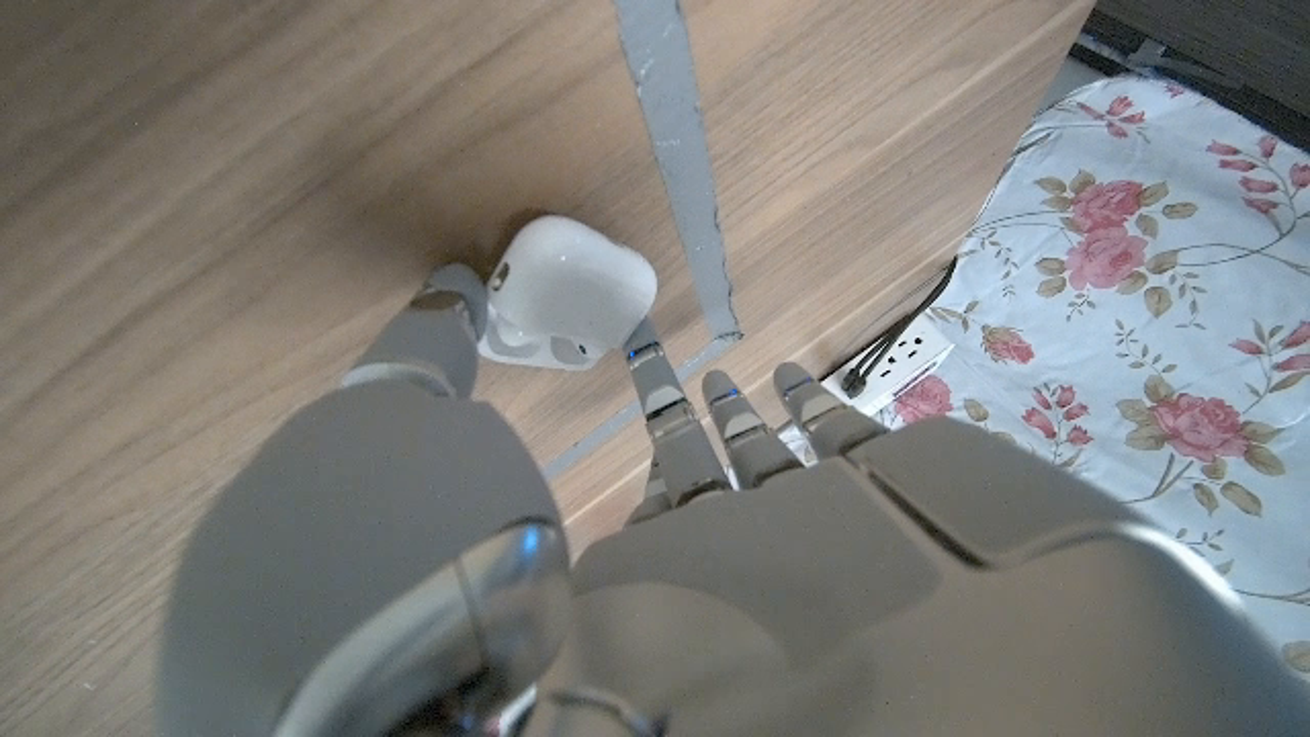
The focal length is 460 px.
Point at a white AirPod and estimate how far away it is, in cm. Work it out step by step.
Location: (570, 287)
Opposite edges: (494, 270), (628, 337)
Apparent size = √((628 - 494)² + (337 - 270)²) = 150 px
Actual size ≈ 4.6 cm
Distance from the camera = focal length · actual size / apparent size = 460 · 4.6 / 150 = 14.1 cm
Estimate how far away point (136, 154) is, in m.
0.08
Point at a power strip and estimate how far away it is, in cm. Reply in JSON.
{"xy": [922, 349], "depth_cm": 43.0}
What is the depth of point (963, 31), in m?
0.18
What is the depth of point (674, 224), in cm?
17.4
